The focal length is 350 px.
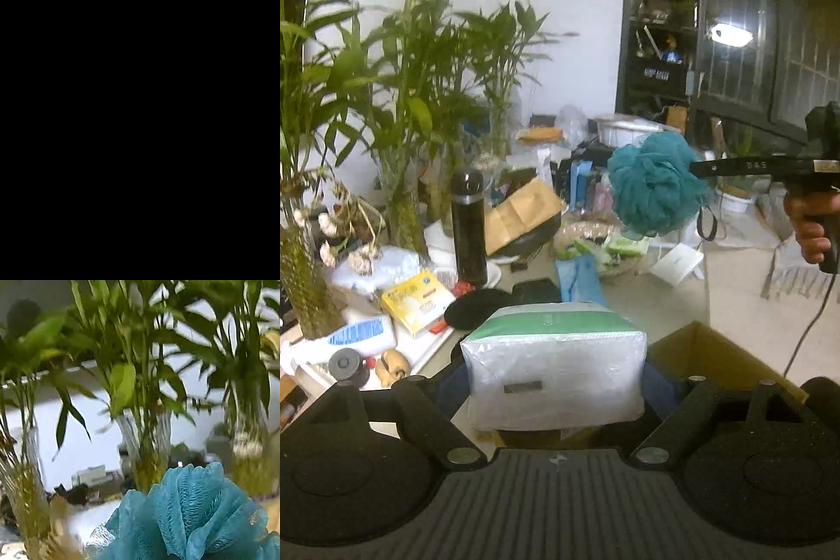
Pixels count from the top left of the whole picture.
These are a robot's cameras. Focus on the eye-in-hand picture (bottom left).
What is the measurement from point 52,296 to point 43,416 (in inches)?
15.76

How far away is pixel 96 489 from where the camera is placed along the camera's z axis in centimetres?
101.3

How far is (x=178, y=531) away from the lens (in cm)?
12.4

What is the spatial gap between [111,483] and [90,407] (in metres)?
0.283

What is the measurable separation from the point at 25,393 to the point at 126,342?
200mm

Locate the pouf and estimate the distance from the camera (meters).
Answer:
(186,527), 0.127 meters

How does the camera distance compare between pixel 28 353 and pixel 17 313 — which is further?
pixel 17 313

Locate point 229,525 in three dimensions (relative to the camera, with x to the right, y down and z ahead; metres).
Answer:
(0.034, 0.040, 0.129)

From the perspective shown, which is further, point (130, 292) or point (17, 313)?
point (17, 313)

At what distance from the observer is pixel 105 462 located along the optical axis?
3.897 feet

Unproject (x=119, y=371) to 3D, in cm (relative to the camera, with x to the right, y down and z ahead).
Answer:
(-3.2, -7.5, 54.1)

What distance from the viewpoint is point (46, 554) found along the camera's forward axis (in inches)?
26.04

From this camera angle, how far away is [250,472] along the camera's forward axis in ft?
2.312

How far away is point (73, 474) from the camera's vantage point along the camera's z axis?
1.103 meters

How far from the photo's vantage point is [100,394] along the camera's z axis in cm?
120.1

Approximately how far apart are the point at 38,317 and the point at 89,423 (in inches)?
15.45

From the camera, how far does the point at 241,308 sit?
65.7cm

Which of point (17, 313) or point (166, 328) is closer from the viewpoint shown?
point (166, 328)
